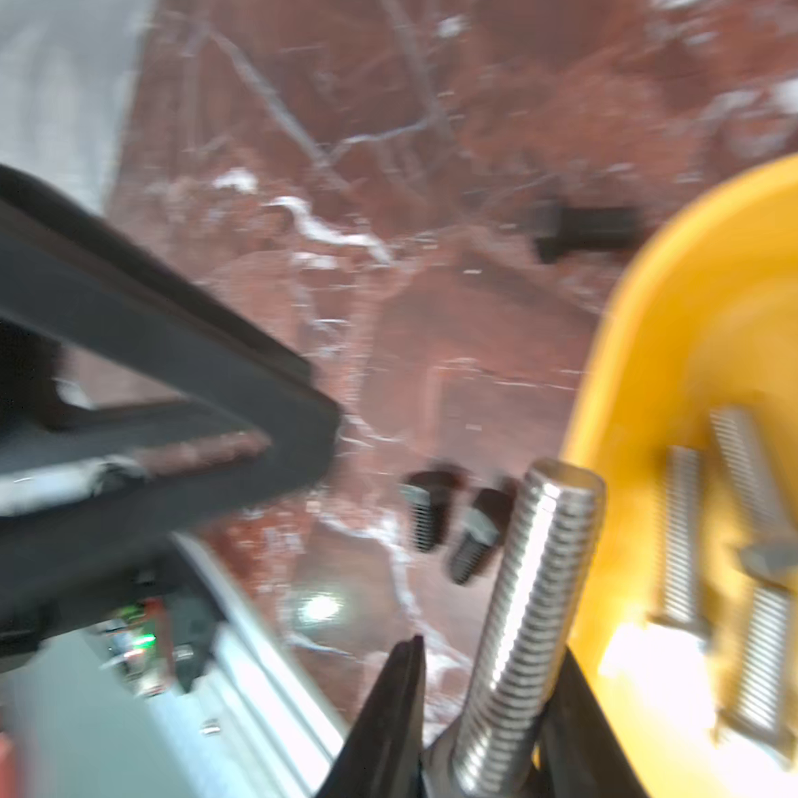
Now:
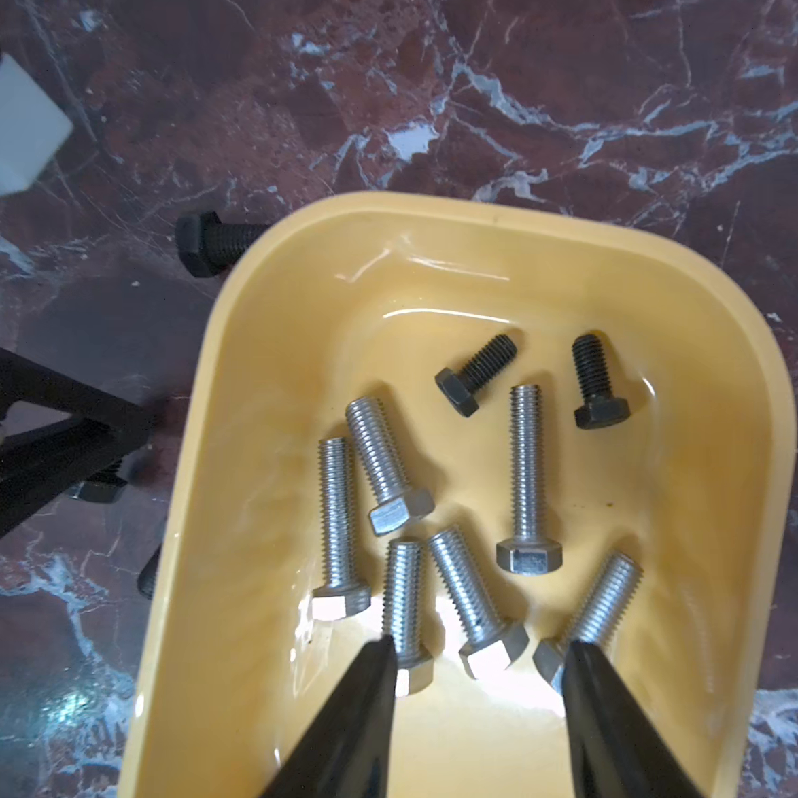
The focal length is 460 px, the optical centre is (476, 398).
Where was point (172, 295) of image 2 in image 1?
[505, 282]
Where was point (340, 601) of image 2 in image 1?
[690, 640]
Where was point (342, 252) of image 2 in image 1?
[773, 228]
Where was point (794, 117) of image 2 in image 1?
out of view
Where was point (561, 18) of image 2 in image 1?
out of view
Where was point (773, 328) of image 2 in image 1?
out of view
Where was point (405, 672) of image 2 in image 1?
[778, 756]
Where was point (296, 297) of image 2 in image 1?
[694, 285]
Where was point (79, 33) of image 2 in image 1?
[442, 41]
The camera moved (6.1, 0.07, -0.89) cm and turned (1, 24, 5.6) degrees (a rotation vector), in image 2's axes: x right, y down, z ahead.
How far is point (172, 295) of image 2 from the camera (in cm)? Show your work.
In image 1: (505, 282)
Lens distortion: small
Without the rotation = (505, 282) rotated by (-1, -24, -5.6) degrees = (293, 290)
Parallax in x = 293 - 172 = 121 px
Pixels from centre = 293 - 476 = -183 px
Depth = (focal length × move right - pixels from centre × move ahead) / parallax = (460 × 6.1 - (-183) × (-0.89)) / 121 = (2806 - 162.87) / 121 = 2643.13 / 121 = 21.8 cm
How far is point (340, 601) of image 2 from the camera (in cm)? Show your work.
In image 1: (690, 640)
Lens distortion: small, but non-square pixels can throw off triangulation
Depth ≈ 17.2 cm
